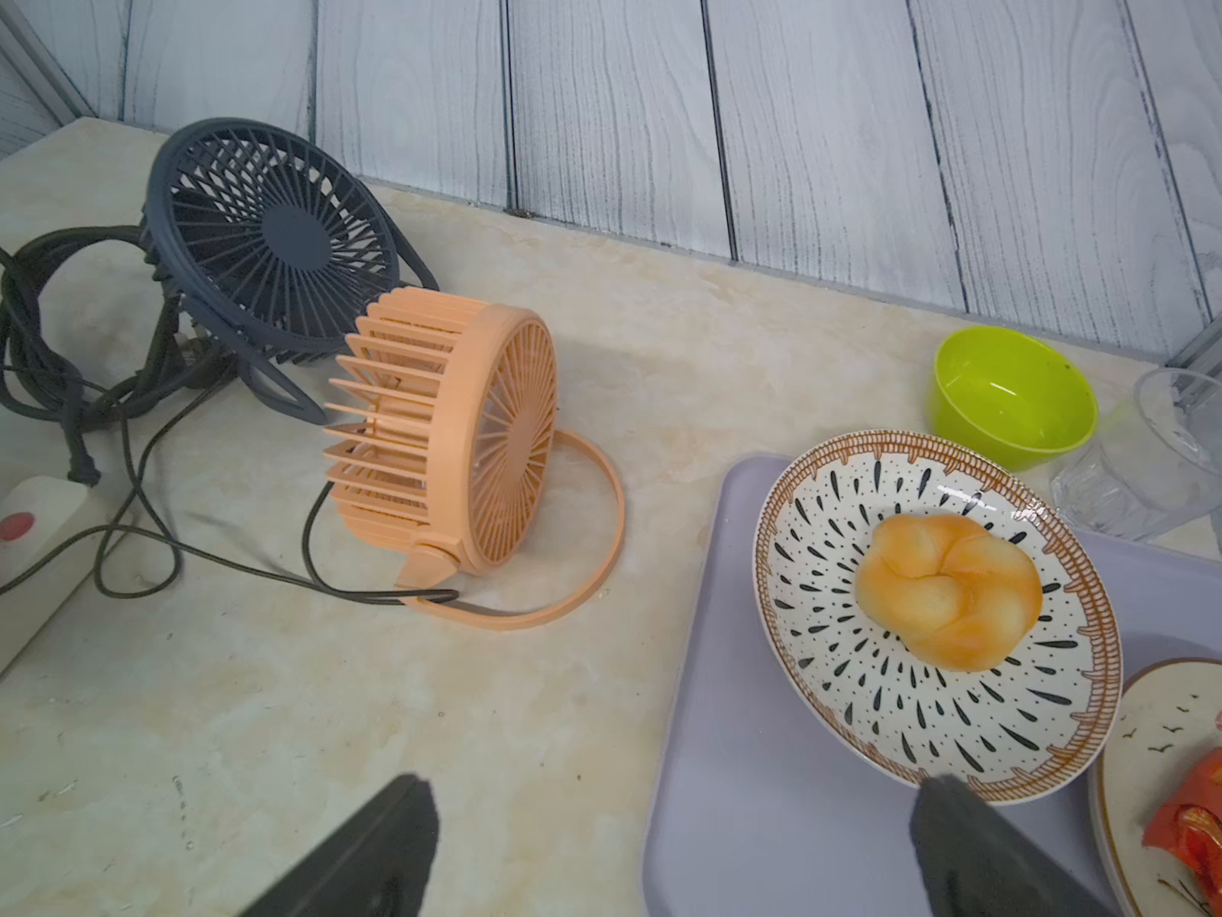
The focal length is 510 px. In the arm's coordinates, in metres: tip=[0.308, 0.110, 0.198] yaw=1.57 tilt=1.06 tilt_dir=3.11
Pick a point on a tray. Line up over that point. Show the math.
Tray: pixel (778, 823)
Spot straight below the gripper: (657, 831)
Offset right in the image ≈ 0.060 m
Offset up in the image ≈ 0.004 m
Image right, in the arm's axes = (cos(yaw), sin(yaw)) = (cos(1.57), sin(1.57)) = (0.001, 1.000)
Image up, in the arm's axes = (-sin(yaw), cos(yaw)) = (-1.000, 0.001)
Move = offset right * image right + offset up * image up = 0.060 * (0.001, 1.000) + 0.004 * (-1.000, 0.001) = (-0.004, 0.060) m
New position = tip + move = (0.308, 0.110) + (-0.004, 0.060) = (0.304, 0.170) m
Length of the move = sqrt((-0.004)^2 + 0.060^2) = 0.060 m
Lined up before moving (within 0.02 m)? 0.060 >= 0.02, so no
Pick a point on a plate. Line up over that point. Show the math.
Plate: pixel (1013, 727)
Spot straight below the gripper: (657, 831)
Offset right in the image ≈ 0.184 m
Offset up in the image ≈ 0.044 m
Image right, in the arm's axes = (cos(yaw), sin(yaw)) = (cos(1.57), sin(1.57)) = (0.001, 1.000)
Image up, in the arm's axes = (-sin(yaw), cos(yaw)) = (-1.000, 0.001)
Move = offset right * image right + offset up * image up = 0.184 * (0.001, 1.000) + 0.044 * (-1.000, 0.001) = (-0.044, 0.184) m
New position = tip + move = (0.308, 0.110) + (-0.044, 0.184) = (0.264, 0.294) m
Length of the move = sqrt((-0.044)^2 + 0.184^2) = 0.189 m
Lined up before moving (within 0.02 m)? 0.189 >= 0.02, so no
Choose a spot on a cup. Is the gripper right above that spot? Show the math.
Cup: pixel (1196, 463)
Spot straight below the gripper: (657, 831)
Offset right in the image ≈ 0.290 m
Offset up in the image ≈ 0.160 m
Image right, in the arm's axes = (cos(yaw), sin(yaw)) = (cos(1.57), sin(1.57)) = (0.001, 1.000)
Image up, in the arm's axes = (-sin(yaw), cos(yaw)) = (-1.000, 0.001)
Move = offset right * image right + offset up * image up = 0.290 * (0.001, 1.000) + 0.160 * (-1.000, 0.001) = (-0.160, 0.290) m
New position = tip + move = (0.308, 0.110) + (-0.160, 0.290) = (0.148, 0.400) m
Length of the move = sqrt((-0.160)^2 + 0.290^2) = 0.331 m
Lined up (within 0.02 m)? 0.331 >= 0.02, so no
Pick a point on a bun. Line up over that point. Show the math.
Bun: pixel (946, 581)
Spot straight below the gripper: (657, 831)
Offset right in the image ≈ 0.154 m
Offset up in the image ≈ 0.108 m
Image right, in the arm's axes = (cos(yaw), sin(yaw)) = (cos(1.57), sin(1.57)) = (0.001, 1.000)
Image up, in the arm's axes = (-sin(yaw), cos(yaw)) = (-1.000, 0.001)
Move = offset right * image right + offset up * image up = 0.154 * (0.001, 1.000) + 0.108 * (-1.000, 0.001) = (-0.108, 0.154) m
New position = tip + move = (0.308, 0.110) + (-0.108, 0.154) = (0.200, 0.264) m
Length of the move = sqrt((-0.108)^2 + 0.154^2) = 0.188 m
Lined up before moving (within 0.02 m)? 0.188 >= 0.02, so no
